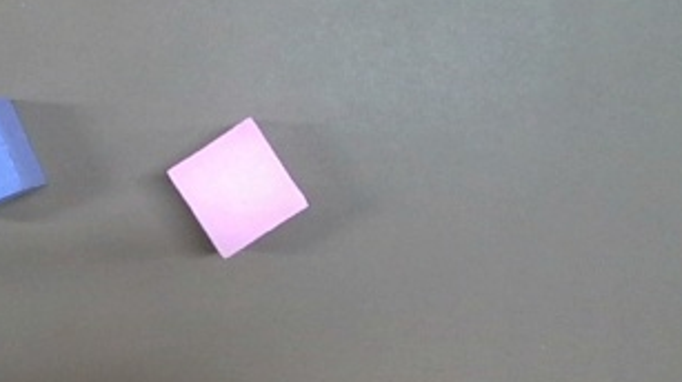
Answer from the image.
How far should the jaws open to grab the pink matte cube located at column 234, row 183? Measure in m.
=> Something like 0.057 m.
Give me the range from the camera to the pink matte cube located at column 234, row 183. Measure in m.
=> Looks like 0.504 m.
